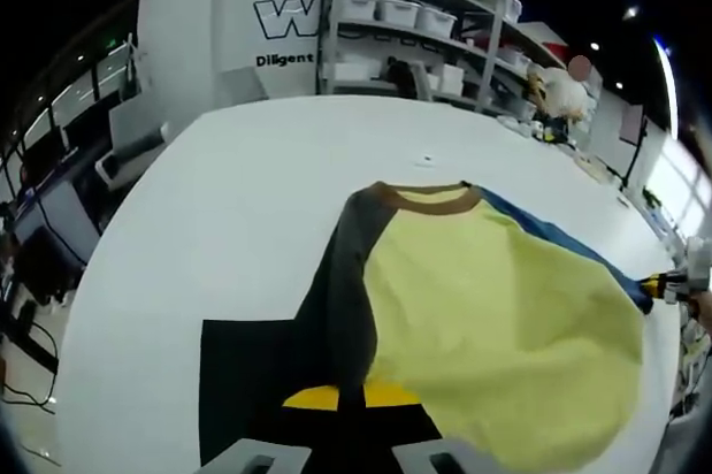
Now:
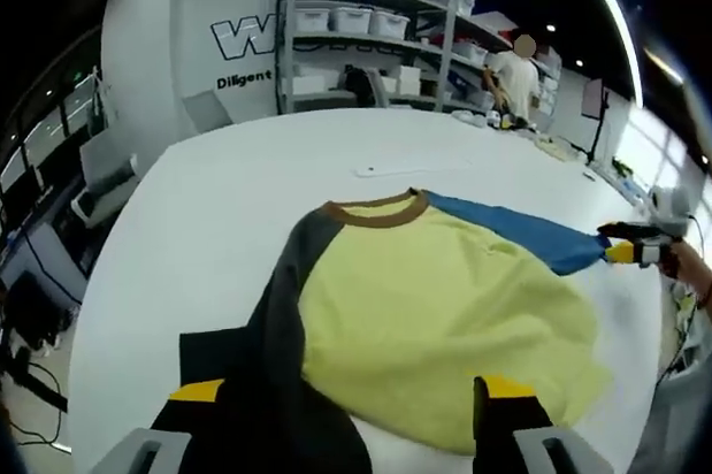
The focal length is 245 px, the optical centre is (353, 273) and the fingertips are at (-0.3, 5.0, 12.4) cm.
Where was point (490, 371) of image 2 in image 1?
[558, 393]
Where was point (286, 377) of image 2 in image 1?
[352, 386]
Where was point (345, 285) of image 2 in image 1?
[407, 278]
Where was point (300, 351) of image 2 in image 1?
[370, 356]
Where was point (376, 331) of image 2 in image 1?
[446, 338]
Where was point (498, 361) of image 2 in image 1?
[564, 385]
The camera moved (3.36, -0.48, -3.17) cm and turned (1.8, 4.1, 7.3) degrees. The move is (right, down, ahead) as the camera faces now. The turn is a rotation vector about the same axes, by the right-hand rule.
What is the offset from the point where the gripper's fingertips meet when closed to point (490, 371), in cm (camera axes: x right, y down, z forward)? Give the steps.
Same point in image 1: (558, 393)
Lens distortion: too large to triangulate
Depth by eye ≈ 14.0 cm
Right of the camera ≈ 9.5 cm
Down from the camera ≈ 6.7 cm
From the fingertips = (right, down, depth) - fingertips = (9.5, 6.7, 14.0) - (-0.3, 5.0, 12.4) = (9.8, 1.7, 1.6) cm
If I closed now, would that point be between the fingertips? no
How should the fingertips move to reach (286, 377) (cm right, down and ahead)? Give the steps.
Same point in image 1: (352, 386)
Lens distortion: too large to triangulate
Depth by eye ≈ 14.2 cm
Right of the camera ≈ -4.2 cm
Down from the camera ≈ 6.6 cm
From the fingertips = (right, down, depth) - fingertips = (-4.2, 6.6, 14.2) - (-0.3, 5.0, 12.4) = (-3.9, 1.6, 1.8) cm
If I closed now, would that point be between the fingertips? no
